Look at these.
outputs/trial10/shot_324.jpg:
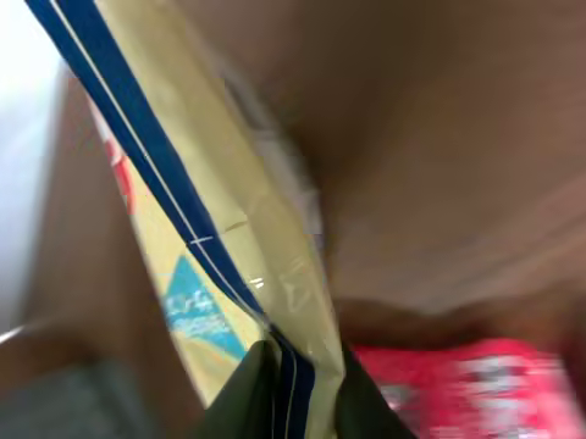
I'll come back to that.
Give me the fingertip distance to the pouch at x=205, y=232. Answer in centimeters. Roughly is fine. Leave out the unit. 4
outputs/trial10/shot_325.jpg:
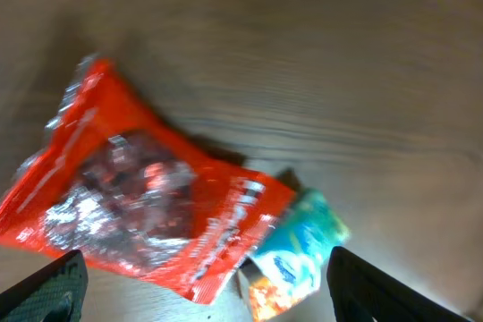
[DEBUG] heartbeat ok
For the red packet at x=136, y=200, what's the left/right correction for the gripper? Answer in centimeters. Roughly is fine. left 4
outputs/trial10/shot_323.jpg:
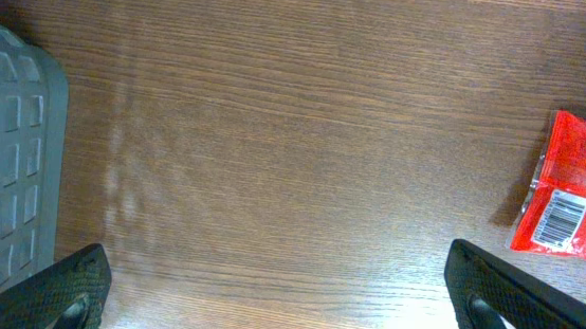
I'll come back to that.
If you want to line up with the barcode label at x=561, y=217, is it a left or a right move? right
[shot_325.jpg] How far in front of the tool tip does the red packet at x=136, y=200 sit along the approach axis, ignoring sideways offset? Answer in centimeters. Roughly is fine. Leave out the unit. 6
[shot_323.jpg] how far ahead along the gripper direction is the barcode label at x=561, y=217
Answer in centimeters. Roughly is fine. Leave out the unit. 13
